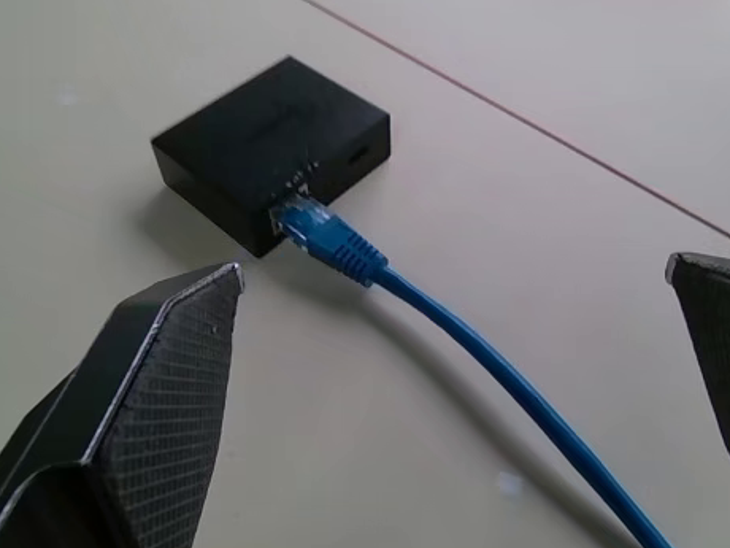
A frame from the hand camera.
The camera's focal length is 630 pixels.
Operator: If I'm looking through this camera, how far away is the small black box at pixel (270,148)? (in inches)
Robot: 7.0
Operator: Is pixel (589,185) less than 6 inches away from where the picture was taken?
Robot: No.
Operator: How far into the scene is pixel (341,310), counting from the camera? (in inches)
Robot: 6.5
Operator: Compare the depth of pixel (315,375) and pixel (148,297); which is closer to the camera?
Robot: pixel (148,297)
